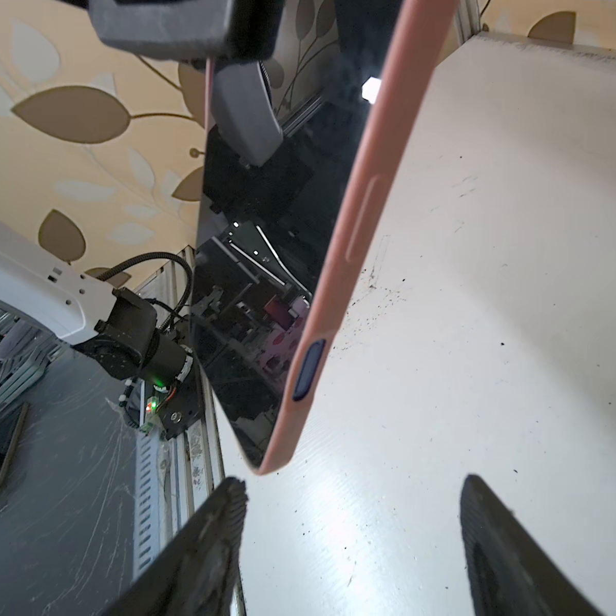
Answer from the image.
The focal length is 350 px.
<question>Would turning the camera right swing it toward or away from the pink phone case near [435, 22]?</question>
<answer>Toward</answer>
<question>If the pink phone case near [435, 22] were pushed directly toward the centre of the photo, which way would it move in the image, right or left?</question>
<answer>Left</answer>
